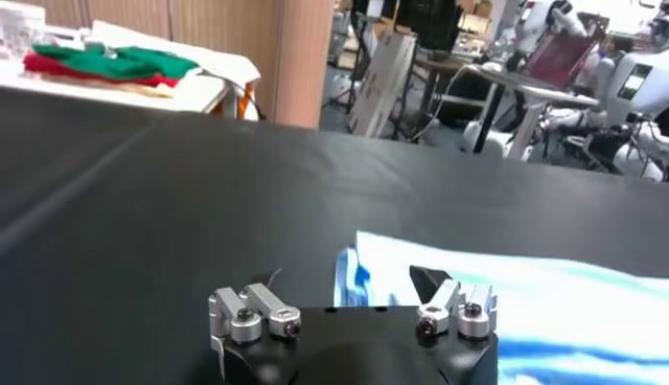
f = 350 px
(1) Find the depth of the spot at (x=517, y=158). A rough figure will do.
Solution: 179 centimetres
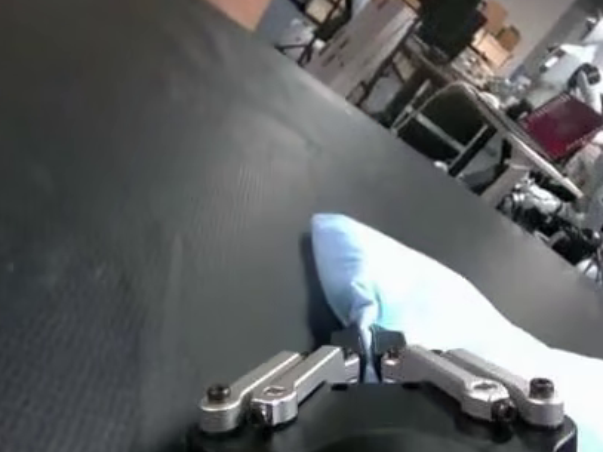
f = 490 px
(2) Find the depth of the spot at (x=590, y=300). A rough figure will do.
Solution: 57 centimetres
